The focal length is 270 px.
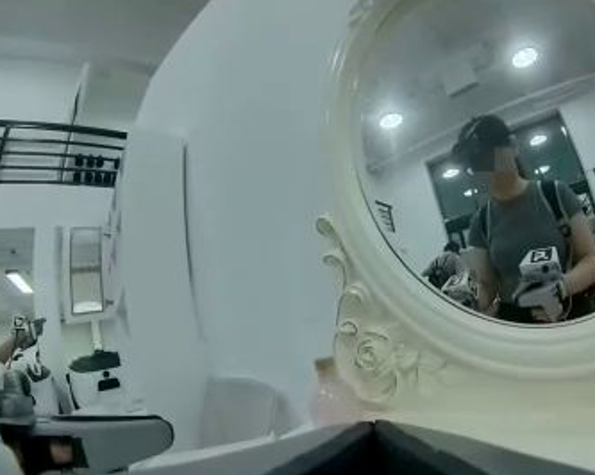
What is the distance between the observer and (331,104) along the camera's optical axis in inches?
17.68

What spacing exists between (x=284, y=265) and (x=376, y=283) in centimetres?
28.4

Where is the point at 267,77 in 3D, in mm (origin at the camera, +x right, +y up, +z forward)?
(-98, 438, 732)

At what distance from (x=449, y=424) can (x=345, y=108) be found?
19.49 inches

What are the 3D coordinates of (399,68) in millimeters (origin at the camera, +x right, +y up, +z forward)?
(145, 278, 390)

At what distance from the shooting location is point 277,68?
689mm

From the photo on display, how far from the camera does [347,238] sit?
392mm

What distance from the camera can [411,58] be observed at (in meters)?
0.375

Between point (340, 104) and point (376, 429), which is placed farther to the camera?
point (340, 104)

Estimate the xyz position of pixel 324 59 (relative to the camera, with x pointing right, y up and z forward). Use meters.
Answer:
(0.038, 0.370, 0.532)

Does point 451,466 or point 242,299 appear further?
point 242,299

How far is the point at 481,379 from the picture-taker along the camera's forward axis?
229mm

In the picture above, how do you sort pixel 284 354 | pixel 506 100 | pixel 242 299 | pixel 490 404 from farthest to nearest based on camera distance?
1. pixel 242 299
2. pixel 284 354
3. pixel 506 100
4. pixel 490 404

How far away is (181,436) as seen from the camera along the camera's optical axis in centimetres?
80.1

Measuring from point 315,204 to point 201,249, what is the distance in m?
0.610

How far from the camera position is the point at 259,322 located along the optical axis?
2.180 feet

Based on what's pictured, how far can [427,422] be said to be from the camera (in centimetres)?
25.5

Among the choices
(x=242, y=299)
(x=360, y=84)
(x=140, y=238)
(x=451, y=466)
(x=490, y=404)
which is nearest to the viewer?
(x=451, y=466)

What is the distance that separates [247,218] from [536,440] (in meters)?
0.730

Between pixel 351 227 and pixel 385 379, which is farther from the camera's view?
pixel 351 227

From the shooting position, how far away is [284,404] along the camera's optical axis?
0.565m

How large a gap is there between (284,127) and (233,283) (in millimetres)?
435

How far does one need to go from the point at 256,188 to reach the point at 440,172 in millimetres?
486
